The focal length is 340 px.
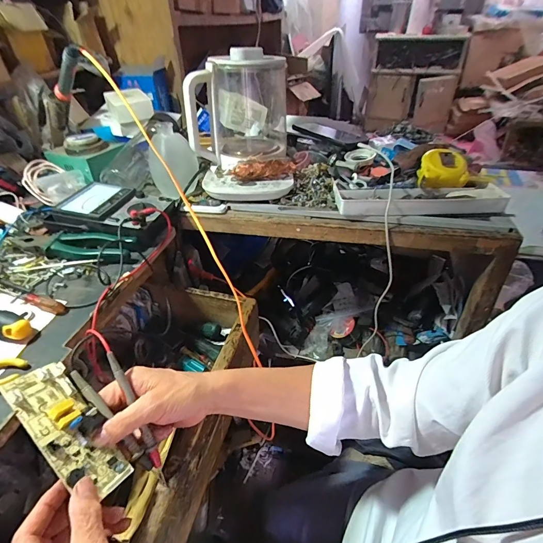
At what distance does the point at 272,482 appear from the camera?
1.021 meters

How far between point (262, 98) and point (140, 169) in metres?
0.298

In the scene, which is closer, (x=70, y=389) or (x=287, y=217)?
(x=70, y=389)

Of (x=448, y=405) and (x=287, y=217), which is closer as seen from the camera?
(x=448, y=405)

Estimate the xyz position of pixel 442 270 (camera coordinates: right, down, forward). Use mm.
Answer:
(398, -3, 783)

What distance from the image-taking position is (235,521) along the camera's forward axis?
3.088 feet

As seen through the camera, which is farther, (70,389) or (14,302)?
(14,302)

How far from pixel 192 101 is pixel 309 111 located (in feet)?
4.792

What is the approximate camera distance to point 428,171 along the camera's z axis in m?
0.560

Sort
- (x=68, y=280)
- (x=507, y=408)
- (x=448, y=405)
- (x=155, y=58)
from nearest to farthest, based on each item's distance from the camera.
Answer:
(x=507, y=408) < (x=448, y=405) < (x=68, y=280) < (x=155, y=58)

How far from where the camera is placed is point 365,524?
0.462m

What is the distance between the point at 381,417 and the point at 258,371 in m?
0.153

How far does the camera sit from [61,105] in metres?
0.604

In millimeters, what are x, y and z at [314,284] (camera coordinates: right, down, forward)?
(114, 35, 904)

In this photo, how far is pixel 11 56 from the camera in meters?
0.729

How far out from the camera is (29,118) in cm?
69.3

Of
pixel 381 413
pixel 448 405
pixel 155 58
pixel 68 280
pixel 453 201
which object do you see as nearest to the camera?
pixel 448 405

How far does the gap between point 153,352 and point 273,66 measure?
0.528 metres

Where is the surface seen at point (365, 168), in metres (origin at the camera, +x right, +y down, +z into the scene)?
(0.177, -0.194, 0.633)

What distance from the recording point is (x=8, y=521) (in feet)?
1.248

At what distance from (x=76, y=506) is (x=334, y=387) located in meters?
0.275

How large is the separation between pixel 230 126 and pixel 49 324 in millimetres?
560

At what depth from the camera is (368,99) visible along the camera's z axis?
2417mm
